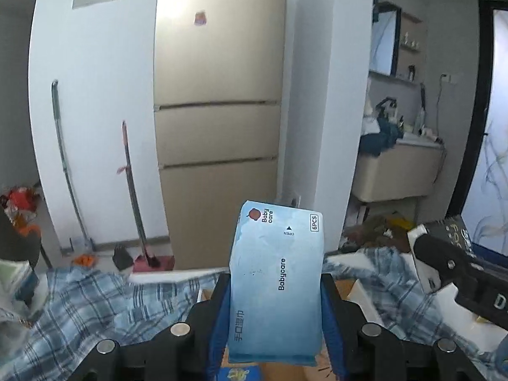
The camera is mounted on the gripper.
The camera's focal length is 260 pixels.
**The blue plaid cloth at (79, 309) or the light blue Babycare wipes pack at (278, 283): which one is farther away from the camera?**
the blue plaid cloth

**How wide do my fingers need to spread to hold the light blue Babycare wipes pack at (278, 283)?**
approx. 0.041m

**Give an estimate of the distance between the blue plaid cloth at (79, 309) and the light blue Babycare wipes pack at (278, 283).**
approx. 0.364m

